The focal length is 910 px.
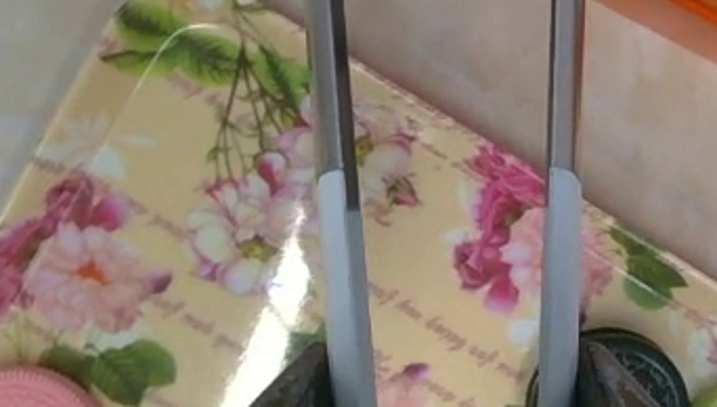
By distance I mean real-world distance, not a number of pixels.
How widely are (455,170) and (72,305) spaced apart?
11.1cm

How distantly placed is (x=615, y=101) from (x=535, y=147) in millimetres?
26

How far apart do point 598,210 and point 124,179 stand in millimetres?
128

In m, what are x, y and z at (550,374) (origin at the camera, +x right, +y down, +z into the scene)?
(0.027, 0.024, 0.122)

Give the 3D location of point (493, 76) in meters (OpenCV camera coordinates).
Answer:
(0.038, -0.035, 0.251)

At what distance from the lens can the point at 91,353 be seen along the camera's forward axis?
26.0cm

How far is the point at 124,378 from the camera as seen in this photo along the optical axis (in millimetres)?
260

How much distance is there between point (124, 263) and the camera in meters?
0.26

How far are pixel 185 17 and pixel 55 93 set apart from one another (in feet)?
0.14

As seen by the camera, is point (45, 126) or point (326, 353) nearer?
point (326, 353)

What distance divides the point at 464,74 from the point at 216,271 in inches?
3.42

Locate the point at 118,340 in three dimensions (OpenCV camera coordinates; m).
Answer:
(-0.065, 0.038, 0.259)

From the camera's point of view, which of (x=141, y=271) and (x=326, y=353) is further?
(x=141, y=271)

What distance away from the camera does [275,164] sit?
252 mm

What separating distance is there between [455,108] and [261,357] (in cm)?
8.8

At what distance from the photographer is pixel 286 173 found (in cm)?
25.3

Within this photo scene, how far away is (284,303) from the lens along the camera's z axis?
0.26 m

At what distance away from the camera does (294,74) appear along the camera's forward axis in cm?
25.0

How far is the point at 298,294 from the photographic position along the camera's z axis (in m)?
0.26

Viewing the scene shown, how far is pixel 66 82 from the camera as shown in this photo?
0.838 feet
